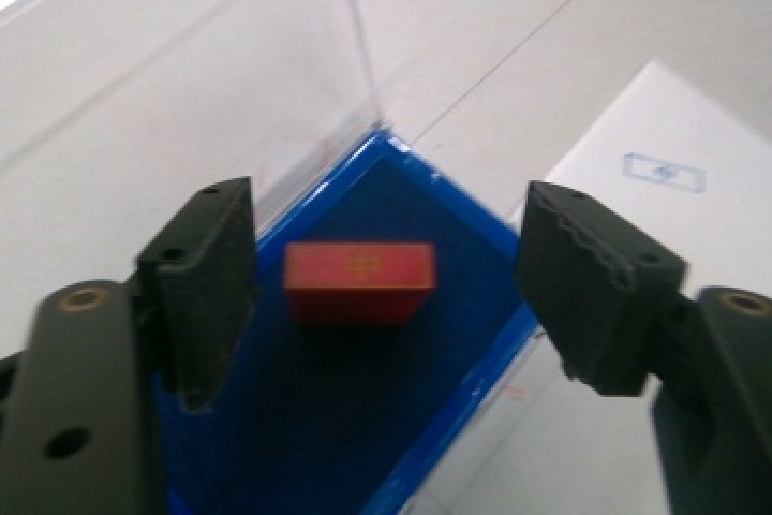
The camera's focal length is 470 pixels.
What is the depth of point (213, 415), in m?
0.130
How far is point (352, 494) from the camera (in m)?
0.125
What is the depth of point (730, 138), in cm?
18.8
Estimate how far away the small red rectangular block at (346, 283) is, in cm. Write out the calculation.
Actual size ~ 3.6 cm
Opposite edges: (284, 283), (434, 283)
Size in the image = 434 - 284 = 150 px
Depth = focal length * actual size / size in the image = 470 * 3.6 / 150 = 11.3 cm
